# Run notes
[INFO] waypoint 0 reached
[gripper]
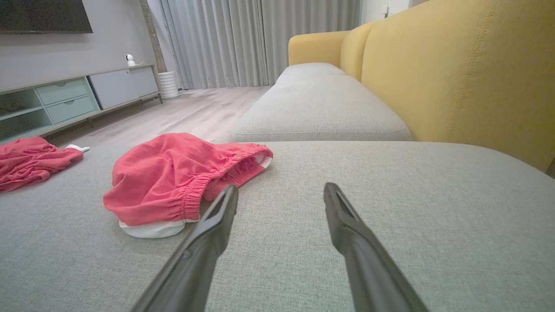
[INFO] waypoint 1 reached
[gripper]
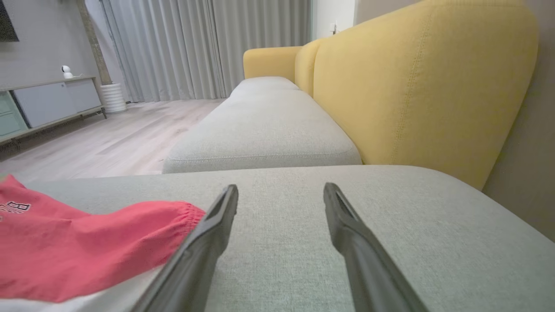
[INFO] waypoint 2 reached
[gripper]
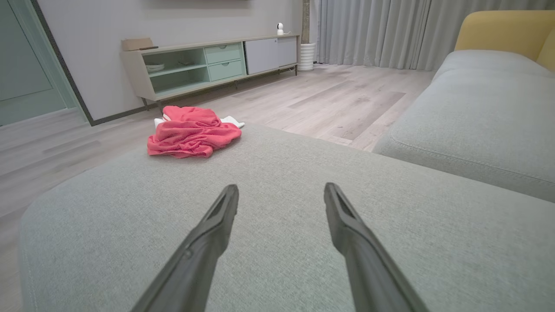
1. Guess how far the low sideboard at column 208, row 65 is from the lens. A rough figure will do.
about 1.9m
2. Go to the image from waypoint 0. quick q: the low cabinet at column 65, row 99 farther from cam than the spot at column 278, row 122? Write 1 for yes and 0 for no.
1
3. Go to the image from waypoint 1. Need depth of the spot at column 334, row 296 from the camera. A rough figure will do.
about 0.2m
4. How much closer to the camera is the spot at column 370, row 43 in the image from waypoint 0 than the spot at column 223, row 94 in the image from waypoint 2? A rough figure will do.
1.1m
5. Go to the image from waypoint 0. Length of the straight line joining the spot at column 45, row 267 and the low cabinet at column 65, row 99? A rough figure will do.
about 2.3m
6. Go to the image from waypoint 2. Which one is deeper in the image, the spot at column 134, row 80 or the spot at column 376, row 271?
the spot at column 134, row 80
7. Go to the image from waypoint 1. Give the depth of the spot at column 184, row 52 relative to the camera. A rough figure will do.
about 3.2m
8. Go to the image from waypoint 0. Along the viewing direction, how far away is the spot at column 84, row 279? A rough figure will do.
about 0.2m
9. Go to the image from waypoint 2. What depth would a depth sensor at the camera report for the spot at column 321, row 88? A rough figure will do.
about 2.3m
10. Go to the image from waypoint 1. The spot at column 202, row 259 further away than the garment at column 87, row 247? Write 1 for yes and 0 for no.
0
